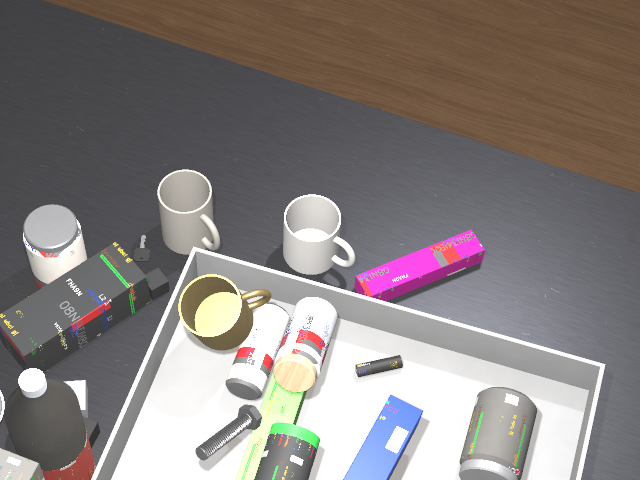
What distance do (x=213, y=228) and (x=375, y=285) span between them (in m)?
0.248

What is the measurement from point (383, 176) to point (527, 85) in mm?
1019

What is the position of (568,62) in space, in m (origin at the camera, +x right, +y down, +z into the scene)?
(0.573, -0.409, 2.987)

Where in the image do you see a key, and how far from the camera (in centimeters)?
[142,252], 193.2 centimeters

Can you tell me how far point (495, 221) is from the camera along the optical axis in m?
1.990

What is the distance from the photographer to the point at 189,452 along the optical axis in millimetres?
1759

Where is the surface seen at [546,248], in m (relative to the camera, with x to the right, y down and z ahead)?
(0.344, 0.013, 1.967)

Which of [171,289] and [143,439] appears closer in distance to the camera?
[143,439]

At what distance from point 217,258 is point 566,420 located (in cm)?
54.1

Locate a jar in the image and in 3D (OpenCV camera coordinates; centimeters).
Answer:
(305,344), at (-1.9, 14.0, 173.7)

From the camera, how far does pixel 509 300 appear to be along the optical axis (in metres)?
1.914

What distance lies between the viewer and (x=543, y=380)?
6.035 feet

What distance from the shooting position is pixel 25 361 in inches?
69.50

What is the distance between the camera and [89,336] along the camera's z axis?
6.026ft

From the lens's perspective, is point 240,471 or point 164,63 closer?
point 240,471

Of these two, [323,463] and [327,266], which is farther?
[327,266]

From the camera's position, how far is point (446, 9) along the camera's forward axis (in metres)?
3.064

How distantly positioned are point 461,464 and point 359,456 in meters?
0.150

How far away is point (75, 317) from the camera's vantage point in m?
1.788
